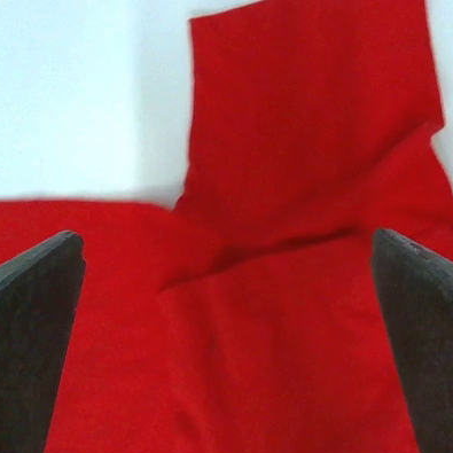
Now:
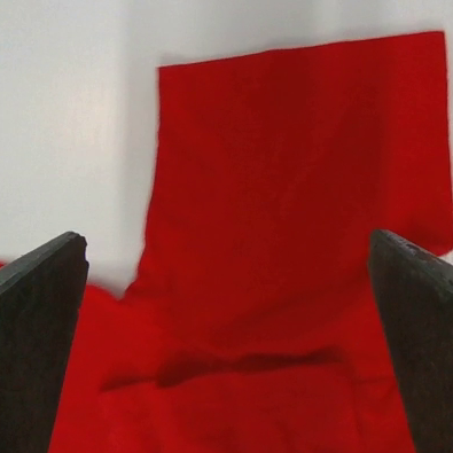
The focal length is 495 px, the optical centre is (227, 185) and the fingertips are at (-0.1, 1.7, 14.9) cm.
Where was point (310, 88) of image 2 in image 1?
[313, 21]
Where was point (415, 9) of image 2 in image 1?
out of view
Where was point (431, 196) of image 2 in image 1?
[421, 87]
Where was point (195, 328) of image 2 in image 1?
[237, 225]
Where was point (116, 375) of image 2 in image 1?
[172, 275]
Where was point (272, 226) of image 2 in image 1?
[294, 133]
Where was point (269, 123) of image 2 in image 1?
[283, 52]
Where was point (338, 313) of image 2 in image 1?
[357, 194]
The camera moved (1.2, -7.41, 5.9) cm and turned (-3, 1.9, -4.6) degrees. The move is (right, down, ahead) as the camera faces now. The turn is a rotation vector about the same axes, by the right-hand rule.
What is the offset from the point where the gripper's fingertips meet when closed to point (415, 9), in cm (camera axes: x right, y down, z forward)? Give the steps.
Same point in image 1: out of view, so can't triangulate
Depth by eye ≈ 26.6 cm
Right of the camera = (x - centre x) · depth / focal length = (415 - 227) · 26.6 / 495 = 10.1 cm
Down from the camera = (y - centre y) · depth / focal length = (9 - 185) · 26.6 / 495 = -9.5 cm
Offset = (right, down, depth) - fingertips = (10.1, -9.5, 26.6) - (-0.1, 1.7, 14.9) = (10.2, -11.2, 11.7) cm
Would closing now pinch that exact spot? no
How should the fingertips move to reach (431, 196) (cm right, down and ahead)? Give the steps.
Same point in image 1: (421, 87)
Lens distortion: small
With the camera's turn undone = (421, 87) rotated by (3, -1.9, 4.6) degrees = (413, 76)
Shift in y = 76 - 196 = -120 px
Pixels from centre = 76 - 185 = -109 px
Depth = (focal length · move down - pixels from centre · move ahead) / shift = (495 · (-7.41) - (-109) · 5.9) / (-120) = (-3667.95 - (-643.1)) / (-120) = -3024.85 / (-120) = 25.2 cm
Right of the camera = (x - centre x) · depth / focal length = (431 - 227) · 25.2 / 495 = 10.4 cm
Down from the camera = (y - centre y) · depth / focal length = (196 - 185) · 25.2 / 495 = 0.6 cm
Offset = (right, down, depth) - fingertips = (10.4, 0.6, 25.2) - (-0.1, 1.7, 14.9) = (10.5, -1.1, 10.3) cm
Would closing now pinch that exact spot? no
